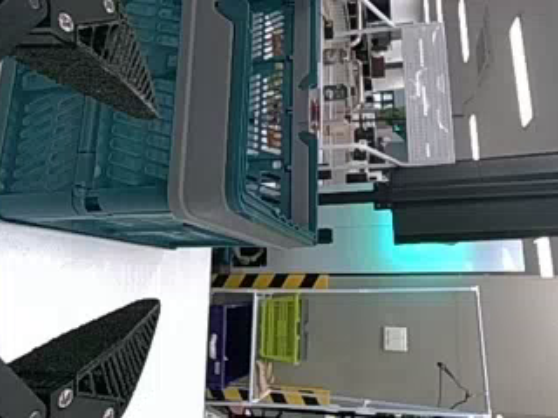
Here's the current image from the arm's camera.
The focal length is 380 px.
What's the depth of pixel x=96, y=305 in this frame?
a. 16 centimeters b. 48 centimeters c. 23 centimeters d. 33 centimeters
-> b
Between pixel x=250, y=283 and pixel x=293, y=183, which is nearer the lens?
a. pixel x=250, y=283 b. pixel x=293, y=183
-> b
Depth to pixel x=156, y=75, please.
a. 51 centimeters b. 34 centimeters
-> b
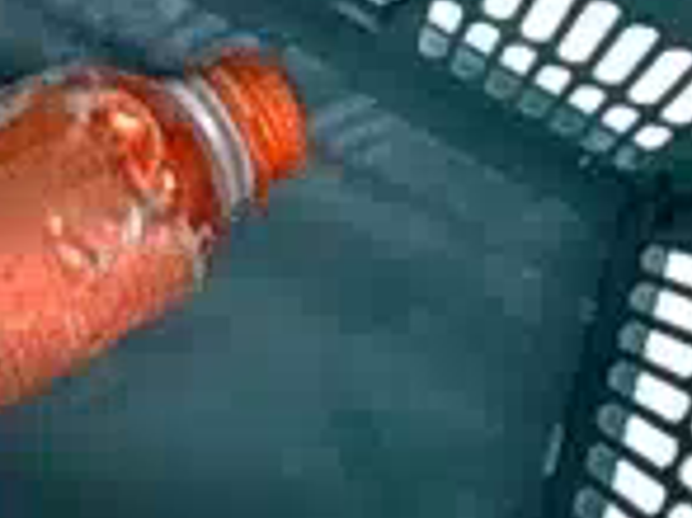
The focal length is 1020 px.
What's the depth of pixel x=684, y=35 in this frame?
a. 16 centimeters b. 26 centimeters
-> b
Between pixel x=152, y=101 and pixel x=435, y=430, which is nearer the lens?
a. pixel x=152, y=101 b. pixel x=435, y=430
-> a
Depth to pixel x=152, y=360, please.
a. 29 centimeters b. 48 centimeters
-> a
